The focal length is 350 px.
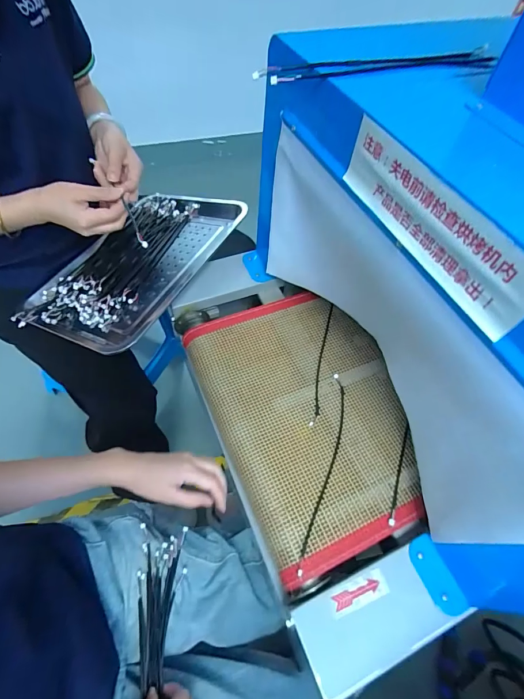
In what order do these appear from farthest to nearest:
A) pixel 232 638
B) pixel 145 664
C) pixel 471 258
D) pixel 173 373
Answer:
pixel 173 373 → pixel 232 638 → pixel 145 664 → pixel 471 258

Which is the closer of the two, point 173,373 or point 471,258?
point 471,258

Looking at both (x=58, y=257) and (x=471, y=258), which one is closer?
(x=471, y=258)

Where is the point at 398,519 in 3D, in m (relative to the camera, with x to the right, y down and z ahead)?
(0.174, 0.216, 0.445)

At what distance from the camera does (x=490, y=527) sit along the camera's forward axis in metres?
0.32

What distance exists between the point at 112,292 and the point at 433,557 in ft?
1.99

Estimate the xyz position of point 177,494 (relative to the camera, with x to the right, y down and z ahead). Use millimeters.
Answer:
(-101, 174, 418)

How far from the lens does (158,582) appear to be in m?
0.46

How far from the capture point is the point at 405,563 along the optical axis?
0.41 meters

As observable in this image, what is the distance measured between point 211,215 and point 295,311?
0.28 m

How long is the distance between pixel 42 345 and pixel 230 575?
0.54 meters

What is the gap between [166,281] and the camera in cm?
62.0

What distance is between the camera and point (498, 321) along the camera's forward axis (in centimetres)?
25.2

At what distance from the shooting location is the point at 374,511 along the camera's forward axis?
448 mm

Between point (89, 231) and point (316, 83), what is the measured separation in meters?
0.38

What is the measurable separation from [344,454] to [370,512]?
77 mm

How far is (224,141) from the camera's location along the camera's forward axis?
1831 mm

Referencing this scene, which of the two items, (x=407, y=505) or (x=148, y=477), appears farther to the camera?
(x=407, y=505)

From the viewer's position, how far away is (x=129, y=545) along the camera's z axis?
489 mm

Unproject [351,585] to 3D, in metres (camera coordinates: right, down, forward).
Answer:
(0.101, 0.267, 0.394)

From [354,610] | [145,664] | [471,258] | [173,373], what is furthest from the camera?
[173,373]

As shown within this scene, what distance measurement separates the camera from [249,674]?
0.46 metres

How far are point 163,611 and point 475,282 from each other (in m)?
0.52
